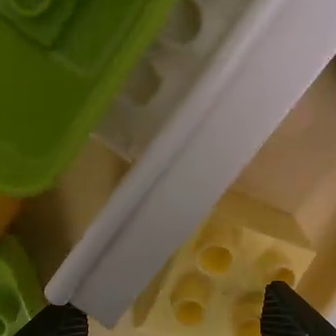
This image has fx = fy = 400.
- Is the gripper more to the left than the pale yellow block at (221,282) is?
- Yes.
